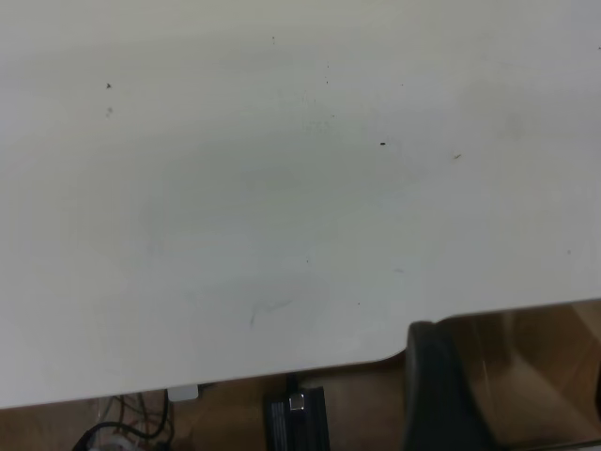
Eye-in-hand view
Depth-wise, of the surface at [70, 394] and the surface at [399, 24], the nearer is the surface at [70, 394].
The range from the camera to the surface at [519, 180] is 43.7 cm.
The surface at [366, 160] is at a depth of 43.6 cm.
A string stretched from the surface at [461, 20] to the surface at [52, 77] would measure 32.5 cm.
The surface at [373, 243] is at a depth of 42.0 cm.
